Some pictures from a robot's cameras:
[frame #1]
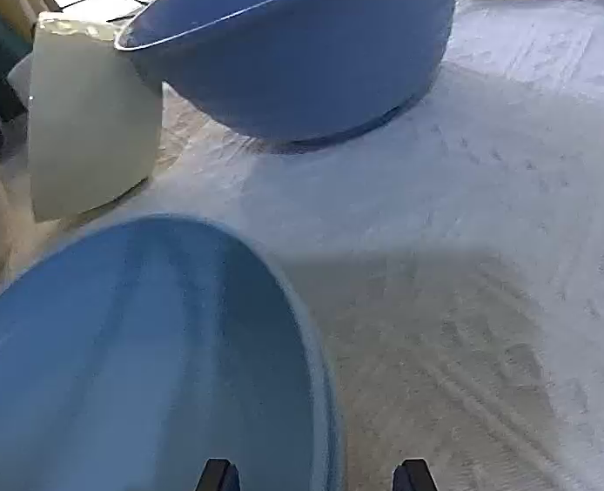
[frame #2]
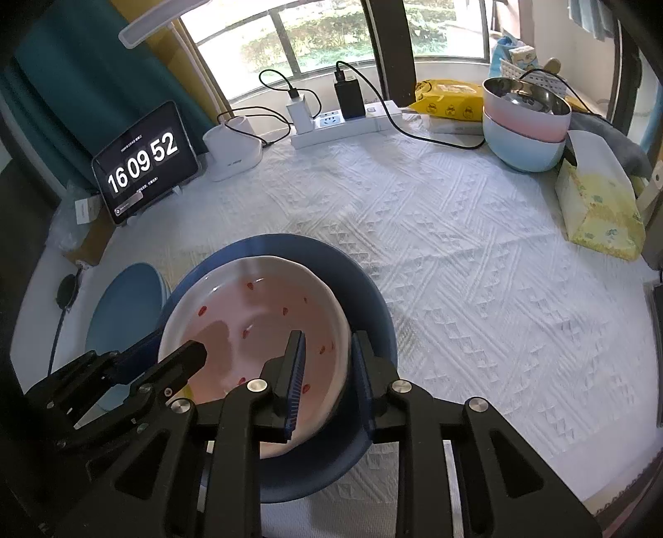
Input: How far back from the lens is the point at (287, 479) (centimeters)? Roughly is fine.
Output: Roughly 9 centimeters.
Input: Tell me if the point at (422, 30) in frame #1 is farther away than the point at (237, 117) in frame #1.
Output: No.
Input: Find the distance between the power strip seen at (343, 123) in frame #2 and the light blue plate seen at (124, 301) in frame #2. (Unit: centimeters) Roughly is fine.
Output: Roughly 43 centimeters.
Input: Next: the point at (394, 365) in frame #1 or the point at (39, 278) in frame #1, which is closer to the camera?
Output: The point at (394, 365) in frame #1.
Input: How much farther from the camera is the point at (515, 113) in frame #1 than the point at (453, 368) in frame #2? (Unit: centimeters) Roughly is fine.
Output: 4 centimeters.
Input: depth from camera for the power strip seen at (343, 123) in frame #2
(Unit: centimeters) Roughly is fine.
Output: Roughly 36 centimeters.
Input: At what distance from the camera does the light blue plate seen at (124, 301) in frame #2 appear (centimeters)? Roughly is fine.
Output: Roughly 28 centimeters.
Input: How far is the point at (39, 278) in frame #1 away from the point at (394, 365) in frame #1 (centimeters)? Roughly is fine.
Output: Roughly 14 centimeters.
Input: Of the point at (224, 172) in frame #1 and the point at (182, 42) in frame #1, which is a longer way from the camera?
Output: The point at (224, 172) in frame #1.
